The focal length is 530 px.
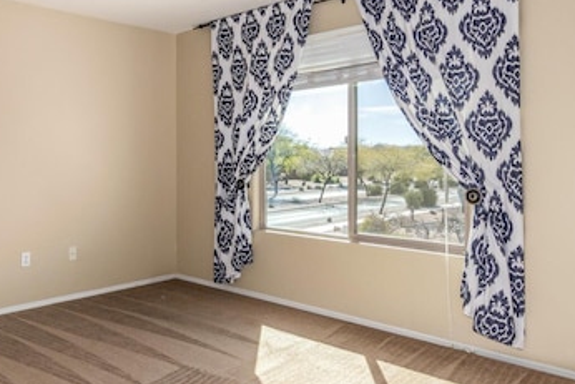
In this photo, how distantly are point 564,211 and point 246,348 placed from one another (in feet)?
6.77

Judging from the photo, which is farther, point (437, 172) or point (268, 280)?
point (268, 280)

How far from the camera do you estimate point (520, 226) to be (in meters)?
3.37

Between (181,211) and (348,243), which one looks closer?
(348,243)

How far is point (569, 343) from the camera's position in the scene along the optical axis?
331cm

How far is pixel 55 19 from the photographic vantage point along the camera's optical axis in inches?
166

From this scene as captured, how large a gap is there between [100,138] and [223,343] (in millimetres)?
2231

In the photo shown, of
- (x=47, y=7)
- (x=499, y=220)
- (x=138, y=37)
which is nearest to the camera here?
(x=499, y=220)

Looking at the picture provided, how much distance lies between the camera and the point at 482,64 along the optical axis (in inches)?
133

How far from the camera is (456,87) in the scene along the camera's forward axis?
11.4 feet

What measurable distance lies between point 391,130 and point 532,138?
954mm

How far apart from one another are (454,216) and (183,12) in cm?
274

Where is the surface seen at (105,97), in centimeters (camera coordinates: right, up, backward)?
(-169, 88, -467)

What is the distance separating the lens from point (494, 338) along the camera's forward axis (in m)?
3.51

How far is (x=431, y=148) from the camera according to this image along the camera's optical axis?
3642 mm

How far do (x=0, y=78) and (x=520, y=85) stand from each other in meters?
3.70

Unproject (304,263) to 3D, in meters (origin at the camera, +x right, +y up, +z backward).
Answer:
(0.12, -0.57, -4.41)

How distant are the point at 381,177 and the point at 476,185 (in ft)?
2.47

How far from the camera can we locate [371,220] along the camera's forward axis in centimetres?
413

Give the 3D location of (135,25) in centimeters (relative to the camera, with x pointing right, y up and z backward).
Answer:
(-146, 160, -484)

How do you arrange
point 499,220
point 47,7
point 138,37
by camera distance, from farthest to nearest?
point 138,37 → point 47,7 → point 499,220

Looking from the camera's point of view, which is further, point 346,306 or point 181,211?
point 181,211

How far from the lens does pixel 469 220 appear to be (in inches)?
143
